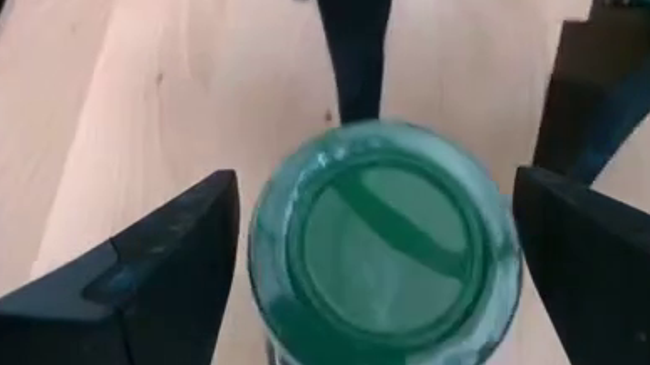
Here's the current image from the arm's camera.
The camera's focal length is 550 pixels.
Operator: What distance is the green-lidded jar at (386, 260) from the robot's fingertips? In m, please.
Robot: 0.017 meters
